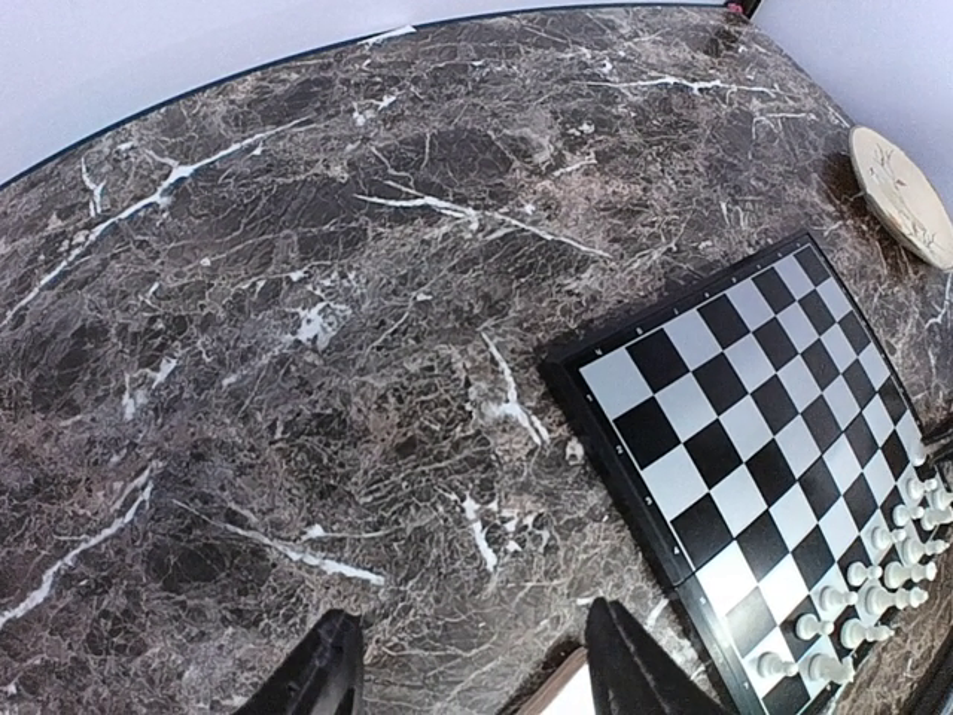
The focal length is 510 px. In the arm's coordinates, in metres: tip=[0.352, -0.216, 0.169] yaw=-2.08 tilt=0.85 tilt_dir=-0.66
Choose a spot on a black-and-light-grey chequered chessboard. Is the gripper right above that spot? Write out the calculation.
Black-and-light-grey chequered chessboard: pixel (742, 416)
Where the gripper would land: (421, 599)
Offset right in the picture ≈ 0.188 m
Offset up in the picture ≈ 0.091 m
Picture right, in the arm's axes = (cos(yaw), sin(yaw)) = (cos(-2.08), sin(-2.08)) = (-0.487, -0.873)
Picture up, in the arm's axes = (-sin(yaw), cos(yaw)) = (0.873, -0.487)
Move = offset right · picture right + offset up · picture up = 0.188 · (-0.487, -0.873) + 0.091 · (0.873, -0.487) = (-0.012, -0.208) m
Goal = tip + move = (0.352, -0.216) + (-0.012, -0.208) = (0.340, -0.424) m
Length of the move = √((-0.012)² + (-0.208)²) = 0.208 m
Lined up (within 0.02 m)? 0.208 ≥ 0.02, so no
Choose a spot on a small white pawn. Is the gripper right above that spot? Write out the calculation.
Small white pawn: pixel (772, 666)
Where the gripper would land: (421, 599)
Offset right in the picture ≈ 0.190 m
Offset up in the picture ≈ -0.059 m
Picture right, in the arm's axes = (cos(yaw), sin(yaw)) = (cos(-2.08), sin(-2.08)) = (-0.487, -0.873)
Picture up, in the arm's axes = (-sin(yaw), cos(yaw)) = (0.873, -0.487)
Move = offset right · picture right + offset up · picture up = 0.190 · (-0.487, -0.873) + (-0.059) · (0.873, -0.487) = (-0.144, -0.137) m
Goal = tip + move = (0.352, -0.216) + (-0.144, -0.137) = (0.208, -0.353) m
Length of the move = √((-0.144)² + (-0.137)²) = 0.199 m
Lined up (within 0.02 m)? 0.199 ≥ 0.02, so no
